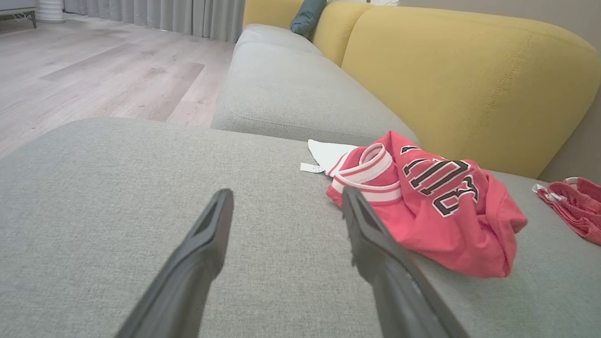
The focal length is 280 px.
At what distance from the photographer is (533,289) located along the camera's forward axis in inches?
11.32

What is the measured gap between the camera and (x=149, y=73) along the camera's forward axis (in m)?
1.780

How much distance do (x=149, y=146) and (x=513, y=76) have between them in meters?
0.749

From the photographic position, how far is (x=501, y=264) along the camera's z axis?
0.770 feet

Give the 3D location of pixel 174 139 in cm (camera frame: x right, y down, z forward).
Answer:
(-18.7, -4.4, 39.8)

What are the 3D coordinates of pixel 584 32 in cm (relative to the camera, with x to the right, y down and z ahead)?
(77.2, -37.2, 73.8)

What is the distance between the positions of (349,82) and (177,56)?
6.067 ft

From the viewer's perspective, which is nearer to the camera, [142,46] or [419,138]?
[419,138]

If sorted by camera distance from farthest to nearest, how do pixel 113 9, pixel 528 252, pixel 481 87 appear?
pixel 113 9, pixel 481 87, pixel 528 252

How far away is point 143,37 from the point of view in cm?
266.1

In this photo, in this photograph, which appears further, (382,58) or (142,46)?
(142,46)

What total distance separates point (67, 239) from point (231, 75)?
2.690 ft

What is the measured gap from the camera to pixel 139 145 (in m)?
0.363

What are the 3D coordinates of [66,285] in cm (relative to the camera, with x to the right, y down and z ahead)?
(-17.2, 8.6, 18.6)

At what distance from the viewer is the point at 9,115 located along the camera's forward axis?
99.8 centimetres

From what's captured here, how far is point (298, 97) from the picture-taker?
74.7 centimetres

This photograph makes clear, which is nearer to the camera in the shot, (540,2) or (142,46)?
(540,2)

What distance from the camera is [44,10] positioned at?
7.723 feet

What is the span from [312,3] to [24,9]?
7.741 ft

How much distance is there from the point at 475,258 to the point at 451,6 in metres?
1.417

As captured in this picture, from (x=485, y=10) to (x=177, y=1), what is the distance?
10.983 ft

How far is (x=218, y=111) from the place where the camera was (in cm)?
69.8

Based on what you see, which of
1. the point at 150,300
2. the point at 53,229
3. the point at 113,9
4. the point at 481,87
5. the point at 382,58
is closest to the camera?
the point at 150,300
